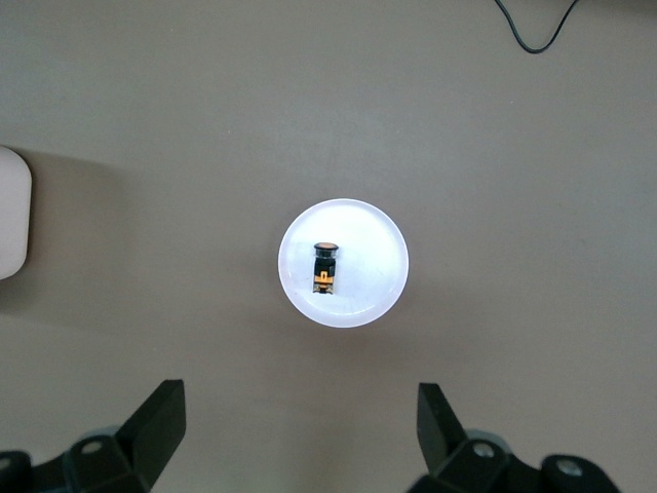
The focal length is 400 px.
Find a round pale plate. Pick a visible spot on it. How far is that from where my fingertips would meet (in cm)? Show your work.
Where the fingertips would meet: pixel (304, 392), depth ≈ 16.4 cm
Round pale plate: pixel (373, 254), depth ≈ 58.0 cm
Ahead = object depth - fingertip depth = 58.0 - 16.4 = 41.6 cm
Right of the fingertips ≈ 7.2 cm
Down from the fingertips ≈ -5.1 cm
Straight-line distance = √(ahead² + right² + down²) = √(41.6² + 7.2² + (-5.1)²) = 42.5 cm
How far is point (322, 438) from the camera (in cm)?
61.7
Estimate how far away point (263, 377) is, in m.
0.612
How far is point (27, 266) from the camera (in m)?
0.611
